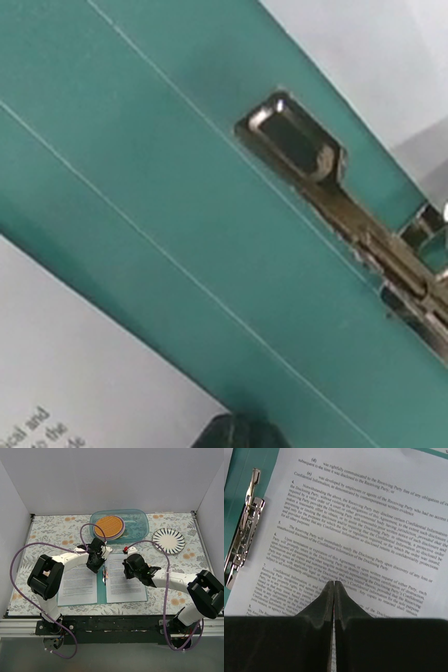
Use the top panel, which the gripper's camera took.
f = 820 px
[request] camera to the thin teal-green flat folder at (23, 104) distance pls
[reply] roughly 12.5 cm
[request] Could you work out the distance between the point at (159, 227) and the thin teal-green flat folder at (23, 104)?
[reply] roughly 2.7 cm
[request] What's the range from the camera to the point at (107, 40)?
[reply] roughly 12.0 cm
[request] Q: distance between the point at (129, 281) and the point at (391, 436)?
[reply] roughly 5.3 cm
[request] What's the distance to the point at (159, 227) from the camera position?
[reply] roughly 12.9 cm
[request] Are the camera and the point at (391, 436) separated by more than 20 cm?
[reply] no
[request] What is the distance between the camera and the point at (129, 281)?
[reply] roughly 13.4 cm
